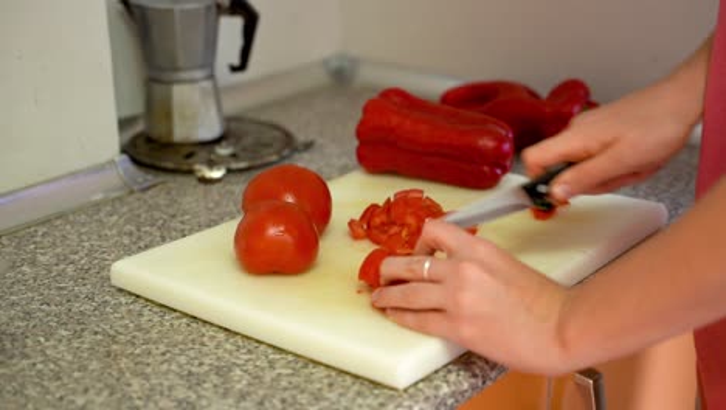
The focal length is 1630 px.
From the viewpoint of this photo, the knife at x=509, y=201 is 4.4 feet away.
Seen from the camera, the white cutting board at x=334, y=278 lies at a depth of 4.3 feet.
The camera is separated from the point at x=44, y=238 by 4.7 feet.
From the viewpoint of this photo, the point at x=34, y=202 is 4.8 feet away.
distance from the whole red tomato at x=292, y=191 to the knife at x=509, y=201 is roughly 0.6 feet
